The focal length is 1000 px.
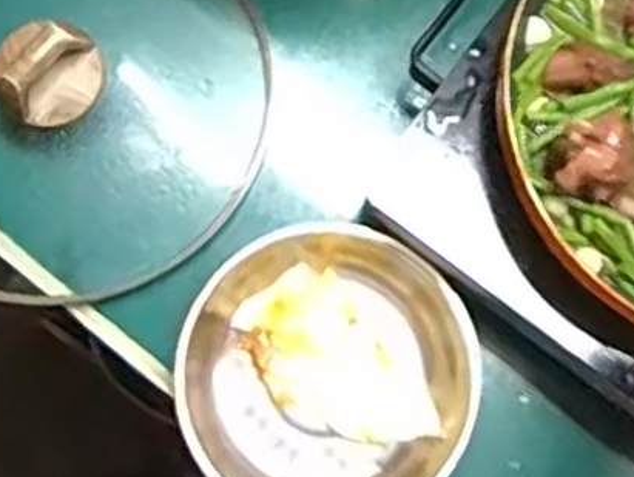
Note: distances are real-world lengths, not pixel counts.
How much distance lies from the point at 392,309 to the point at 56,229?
226 millimetres

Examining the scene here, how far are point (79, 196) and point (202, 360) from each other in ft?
0.44

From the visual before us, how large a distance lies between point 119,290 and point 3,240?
0.08 metres

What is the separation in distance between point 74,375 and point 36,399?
0.06 meters

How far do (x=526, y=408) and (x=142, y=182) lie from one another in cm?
28.5

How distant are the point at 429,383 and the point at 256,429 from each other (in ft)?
0.37

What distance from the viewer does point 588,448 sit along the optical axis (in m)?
0.66

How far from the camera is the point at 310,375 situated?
64.4 centimetres

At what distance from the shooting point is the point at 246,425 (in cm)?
64.1

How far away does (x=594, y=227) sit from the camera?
0.58 meters

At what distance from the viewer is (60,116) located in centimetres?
63.4

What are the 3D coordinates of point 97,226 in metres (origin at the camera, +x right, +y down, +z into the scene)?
(-0.144, -0.008, 0.658)

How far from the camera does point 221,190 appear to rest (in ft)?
2.13

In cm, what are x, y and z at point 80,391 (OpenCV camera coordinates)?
(-33.7, 21.6, 145.4)

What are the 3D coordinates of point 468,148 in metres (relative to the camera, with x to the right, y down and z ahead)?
(0.093, -0.055, 0.613)

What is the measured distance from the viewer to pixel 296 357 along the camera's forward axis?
25.31 inches

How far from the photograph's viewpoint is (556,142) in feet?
1.89

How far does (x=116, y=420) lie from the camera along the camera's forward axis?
145.2 cm
